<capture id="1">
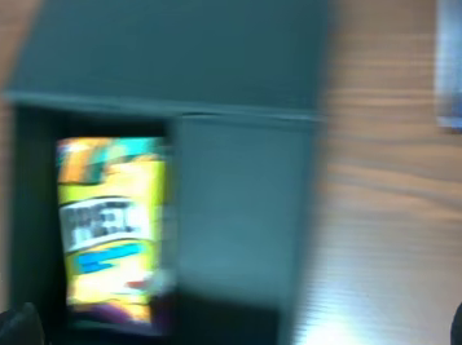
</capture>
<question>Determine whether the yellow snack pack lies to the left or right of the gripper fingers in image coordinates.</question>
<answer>left</answer>
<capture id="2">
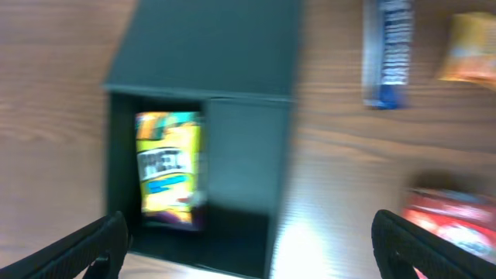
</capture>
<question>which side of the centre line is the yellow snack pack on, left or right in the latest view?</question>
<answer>left</answer>
